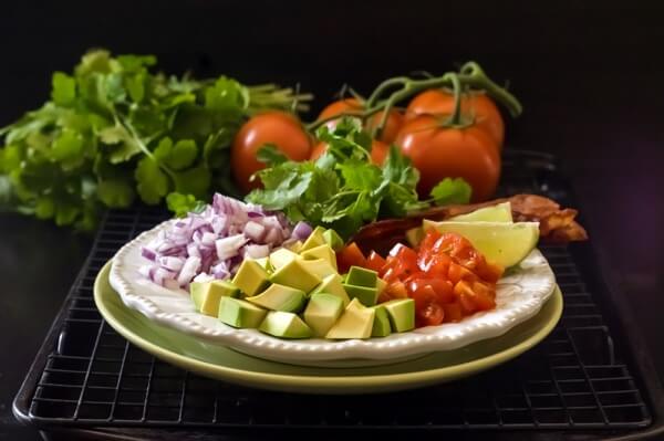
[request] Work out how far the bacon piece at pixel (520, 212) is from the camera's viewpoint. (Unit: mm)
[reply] 884 mm, roughly.
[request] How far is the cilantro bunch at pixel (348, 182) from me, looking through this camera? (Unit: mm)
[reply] 871 mm from the camera.
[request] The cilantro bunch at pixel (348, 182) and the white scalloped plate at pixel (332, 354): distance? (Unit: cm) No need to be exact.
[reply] Estimated: 17 cm.
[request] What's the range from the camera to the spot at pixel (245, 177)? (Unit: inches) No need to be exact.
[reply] The depth is 42 in.
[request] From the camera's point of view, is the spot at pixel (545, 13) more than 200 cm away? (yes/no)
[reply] no
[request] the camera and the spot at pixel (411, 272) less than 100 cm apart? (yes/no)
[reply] yes
